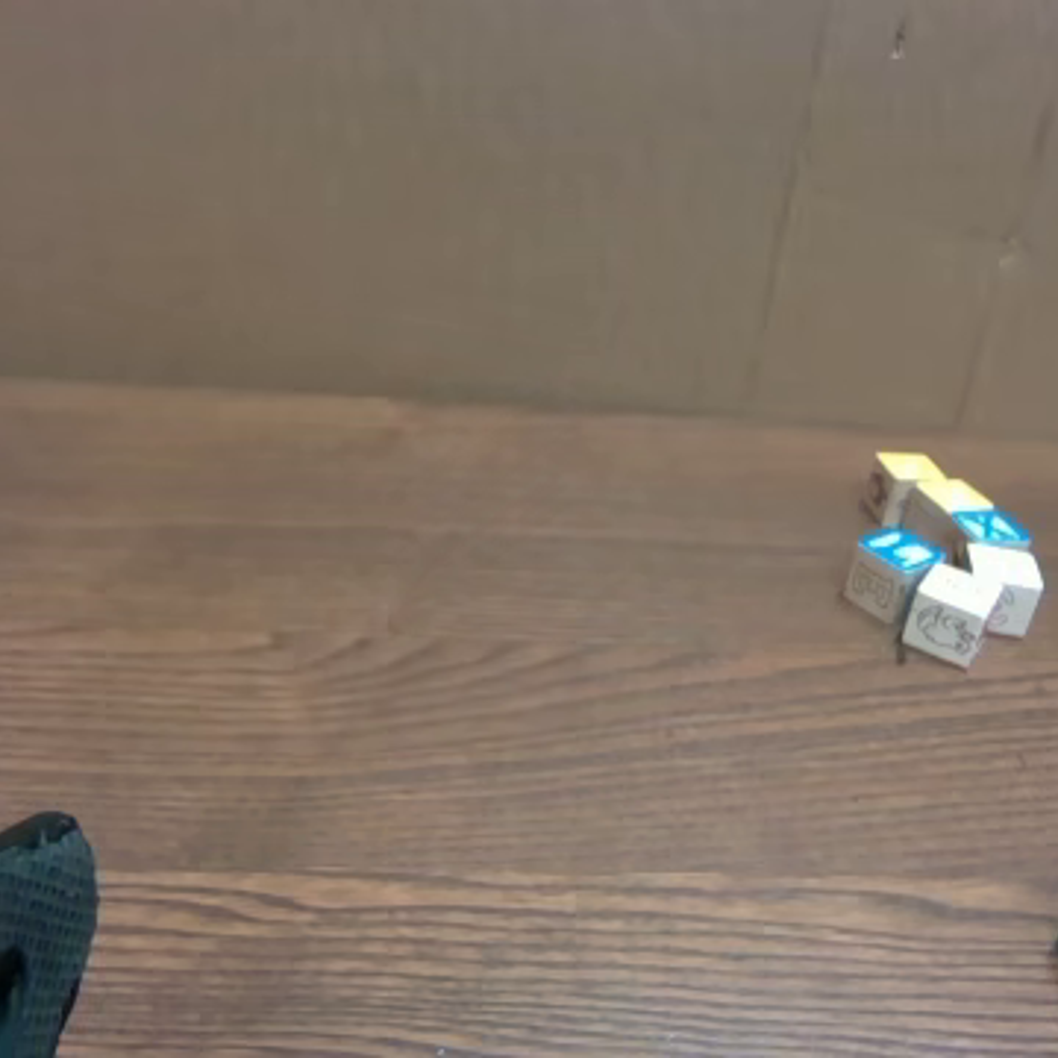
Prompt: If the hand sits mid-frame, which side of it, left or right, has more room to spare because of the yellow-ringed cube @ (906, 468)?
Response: left

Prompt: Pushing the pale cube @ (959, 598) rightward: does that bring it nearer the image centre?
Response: no

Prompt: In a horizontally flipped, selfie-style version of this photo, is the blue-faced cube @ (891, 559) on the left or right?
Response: left

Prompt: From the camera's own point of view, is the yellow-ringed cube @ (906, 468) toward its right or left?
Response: right

